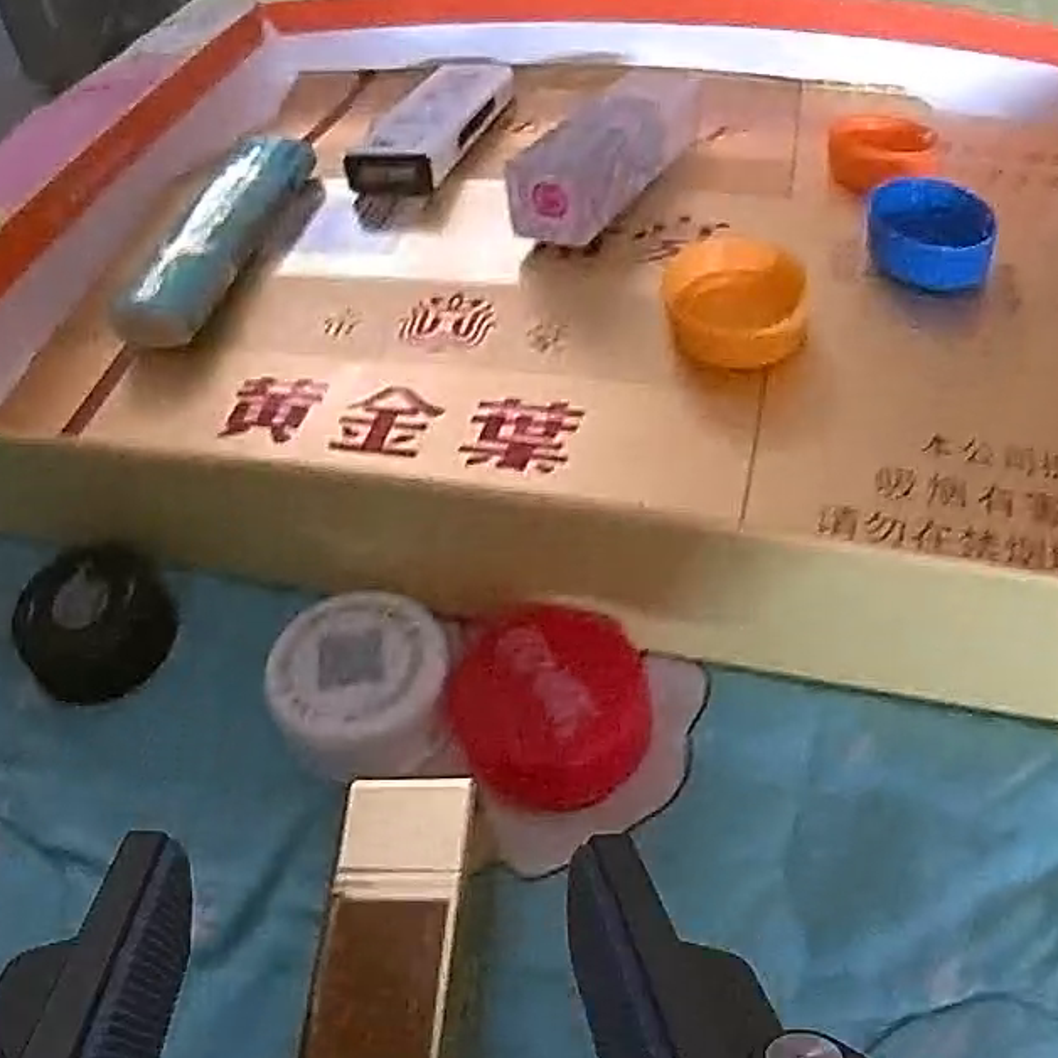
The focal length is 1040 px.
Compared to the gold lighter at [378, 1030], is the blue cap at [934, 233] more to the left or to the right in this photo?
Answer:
Right.
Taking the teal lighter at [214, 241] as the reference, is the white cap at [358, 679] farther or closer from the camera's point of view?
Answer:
Closer.
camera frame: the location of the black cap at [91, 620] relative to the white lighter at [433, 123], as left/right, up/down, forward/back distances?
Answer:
65 mm to the left / 133 mm down / 86 mm back.
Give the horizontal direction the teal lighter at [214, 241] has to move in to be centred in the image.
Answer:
Right.
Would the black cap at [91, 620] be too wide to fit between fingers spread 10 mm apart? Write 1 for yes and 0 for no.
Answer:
1
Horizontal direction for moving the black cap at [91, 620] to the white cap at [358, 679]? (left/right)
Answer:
Right.
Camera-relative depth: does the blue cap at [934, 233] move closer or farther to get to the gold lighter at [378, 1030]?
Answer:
Closer.
